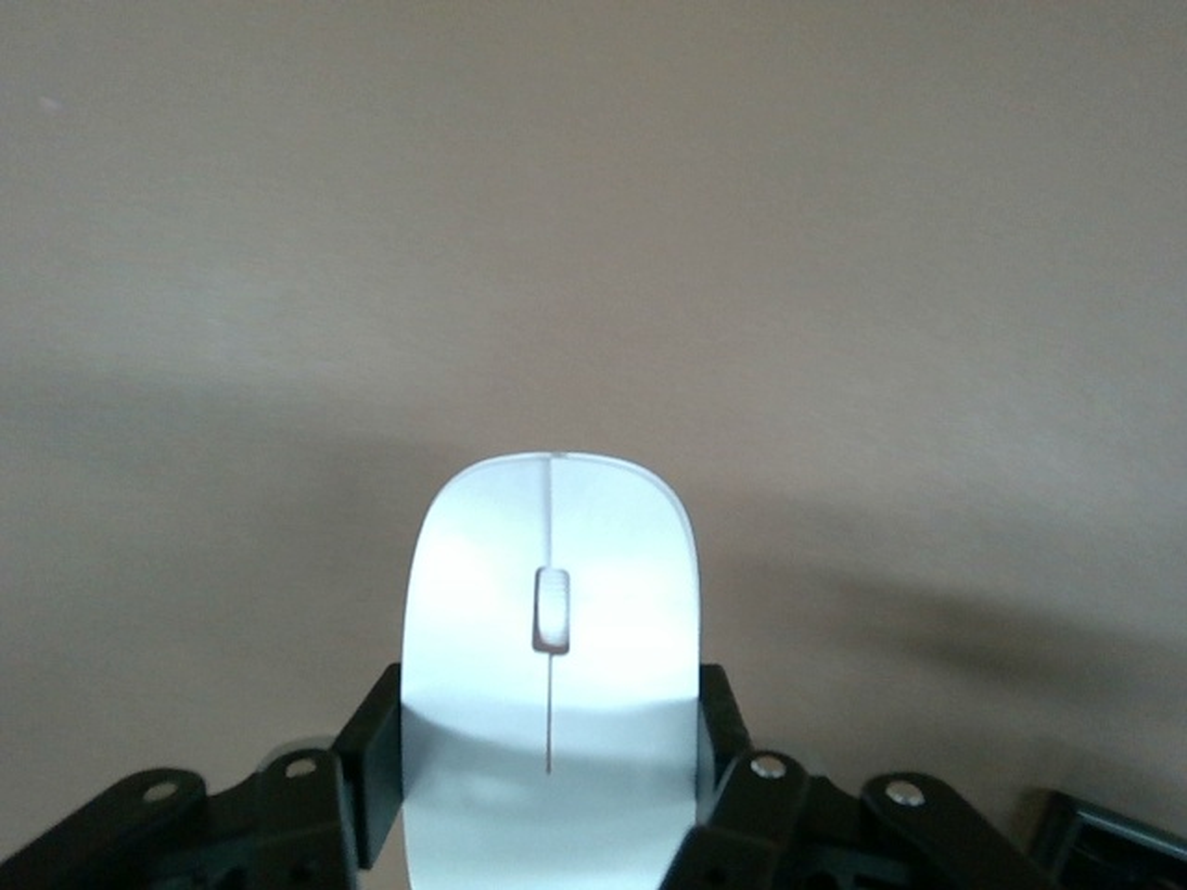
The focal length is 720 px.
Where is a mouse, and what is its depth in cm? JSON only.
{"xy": [549, 685], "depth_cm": 13.2}
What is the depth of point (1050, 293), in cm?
26.6
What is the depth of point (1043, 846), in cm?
26.8
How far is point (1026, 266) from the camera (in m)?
0.266
